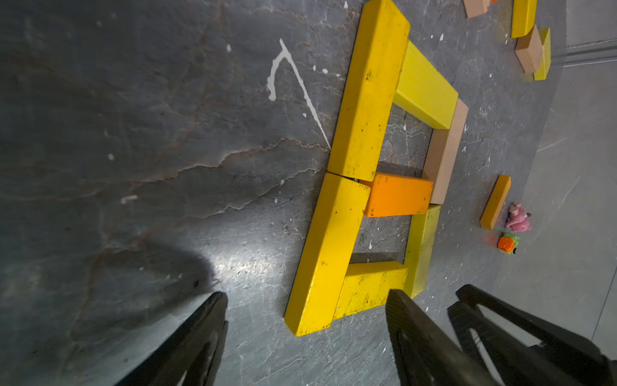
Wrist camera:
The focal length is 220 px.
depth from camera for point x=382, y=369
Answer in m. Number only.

0.243

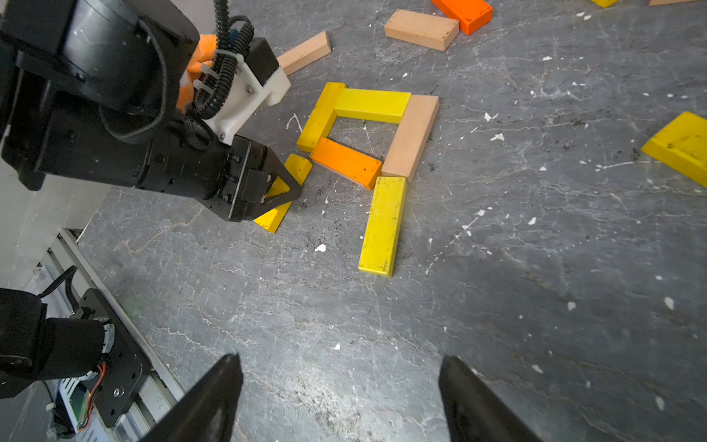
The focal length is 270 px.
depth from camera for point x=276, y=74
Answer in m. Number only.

0.236

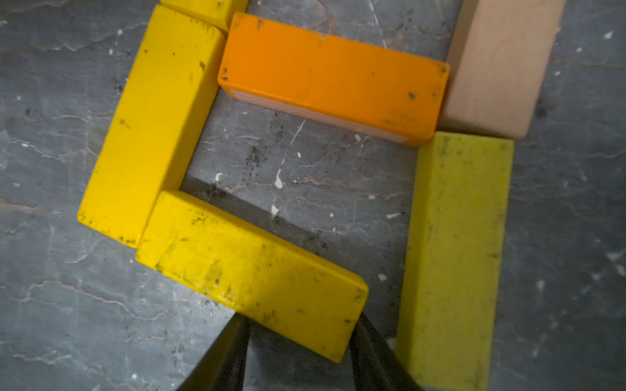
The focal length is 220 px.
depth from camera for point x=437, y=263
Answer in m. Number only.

0.082

